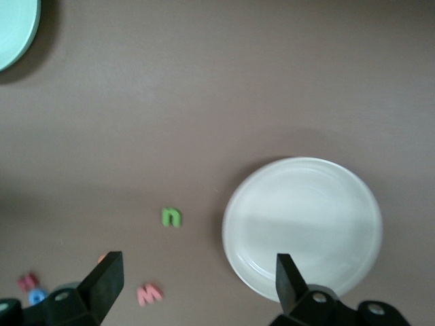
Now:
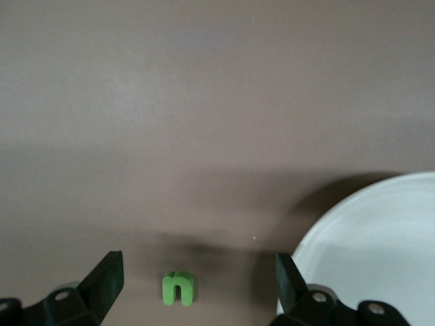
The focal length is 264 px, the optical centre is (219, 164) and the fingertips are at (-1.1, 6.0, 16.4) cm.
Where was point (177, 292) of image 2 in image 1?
[170, 219]
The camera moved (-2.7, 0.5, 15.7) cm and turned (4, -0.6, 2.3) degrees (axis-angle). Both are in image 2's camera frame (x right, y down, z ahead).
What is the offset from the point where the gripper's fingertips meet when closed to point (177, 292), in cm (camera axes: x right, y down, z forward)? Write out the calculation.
Match in image 1: (170, 219)
Lens distortion: small
Without the rotation = (170, 219) rotated by (-4, 0.6, -2.3) degrees = (175, 240)
Disparity in y = 240 - 292 = -52 px
Pixels from centre = 240 - 164 = 76 px
Depth = (focal length * move down - pixels from centre * move ahead) / disparity = (264 * 0.5 - 76 * 15.7) / (-52) = (132 - 1193.2) / (-52) = -1061.2 / (-52) = 20.4 cm
Right of the camera = (x - centre x) * depth / focal length = (177 - 219) * 20.4 / 264 = -3.2 cm
Down from the camera = (y - centre y) * depth / focal length = (292 - 164) * 20.4 / 264 = 9.9 cm
From the fingertips = (right, down, depth) - fingertips = (-3.2, 9.9, 20.4) - (-1.1, 6.0, 16.4) = (-2.1, 3.9, 4.0) cm
If I closed now, would that point be between the fingertips? no
